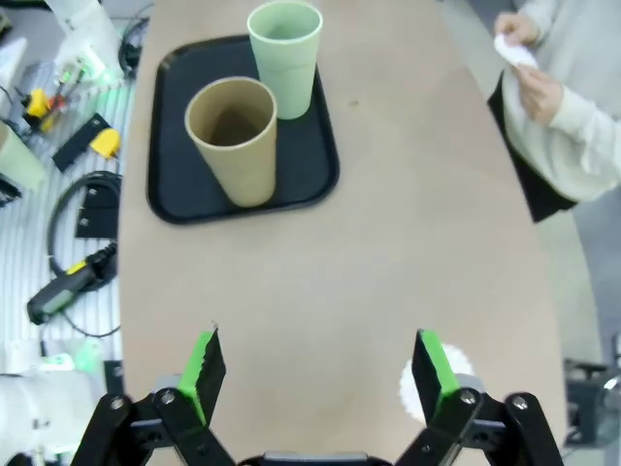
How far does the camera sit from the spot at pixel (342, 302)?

0.419 meters

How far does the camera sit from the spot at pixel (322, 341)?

0.404 meters

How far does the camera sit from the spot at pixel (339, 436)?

0.372 meters

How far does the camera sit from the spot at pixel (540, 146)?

0.549 meters

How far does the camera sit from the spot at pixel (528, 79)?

0.413 meters

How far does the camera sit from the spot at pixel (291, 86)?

0.415 meters

